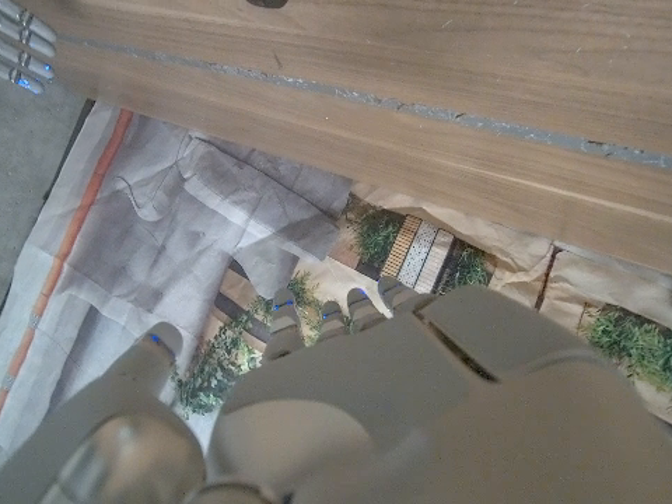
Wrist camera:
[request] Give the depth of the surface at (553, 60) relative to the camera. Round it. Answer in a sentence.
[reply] Looking through the camera, the surface at (553, 60) is about 9 inches away.
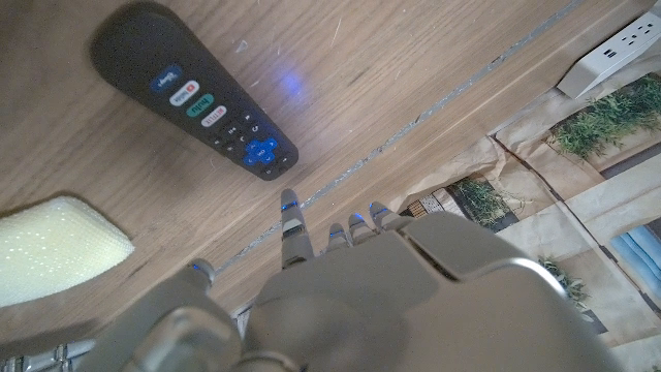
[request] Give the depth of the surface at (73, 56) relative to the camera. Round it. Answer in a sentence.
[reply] Looking through the camera, the surface at (73, 56) is about 4 inches away.
